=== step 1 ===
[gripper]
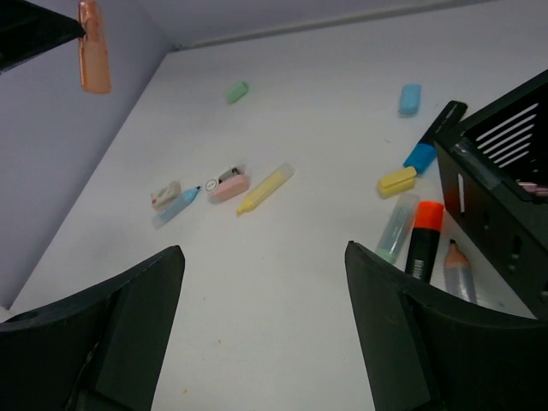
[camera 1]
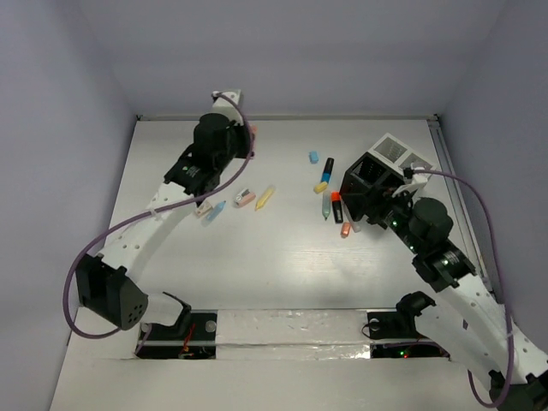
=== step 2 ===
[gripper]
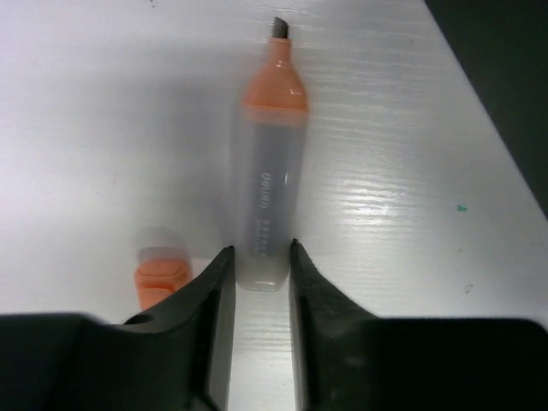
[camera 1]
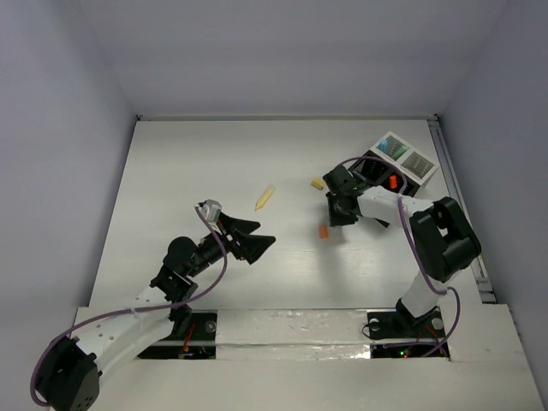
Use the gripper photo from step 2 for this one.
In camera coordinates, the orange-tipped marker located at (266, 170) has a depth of 12 centimetres.
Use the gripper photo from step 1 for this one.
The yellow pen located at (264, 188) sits 49 centimetres from the camera.
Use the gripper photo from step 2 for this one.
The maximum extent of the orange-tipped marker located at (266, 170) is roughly 11 centimetres.
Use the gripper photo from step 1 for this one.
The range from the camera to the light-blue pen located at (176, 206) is 56 centimetres.
